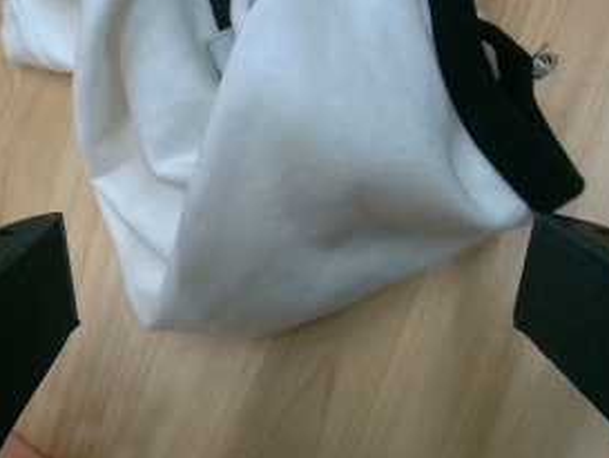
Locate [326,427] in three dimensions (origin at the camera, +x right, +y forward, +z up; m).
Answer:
(0.006, 0.131, -0.053)

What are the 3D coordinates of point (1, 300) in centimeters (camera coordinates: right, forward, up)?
(-4.4, 6.5, -1.0)

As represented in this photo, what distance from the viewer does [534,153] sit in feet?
0.35

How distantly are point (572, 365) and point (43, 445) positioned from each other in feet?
0.49

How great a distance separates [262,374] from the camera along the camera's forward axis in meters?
0.14

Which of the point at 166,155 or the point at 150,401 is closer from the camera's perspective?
the point at 166,155

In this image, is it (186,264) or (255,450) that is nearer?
(186,264)

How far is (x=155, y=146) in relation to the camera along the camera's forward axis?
0.382ft

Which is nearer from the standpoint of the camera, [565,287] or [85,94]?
[565,287]

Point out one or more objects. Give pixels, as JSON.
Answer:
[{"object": "white cloth", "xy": [306, 164]}]

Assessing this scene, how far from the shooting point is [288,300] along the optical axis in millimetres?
119

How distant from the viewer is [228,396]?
137 mm

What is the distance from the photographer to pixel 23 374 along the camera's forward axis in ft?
0.23

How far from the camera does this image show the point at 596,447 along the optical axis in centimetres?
11.9

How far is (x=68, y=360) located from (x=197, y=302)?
0.07 metres

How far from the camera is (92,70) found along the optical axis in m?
0.12

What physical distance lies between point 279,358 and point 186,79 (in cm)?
8.0

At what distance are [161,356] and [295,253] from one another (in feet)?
0.20
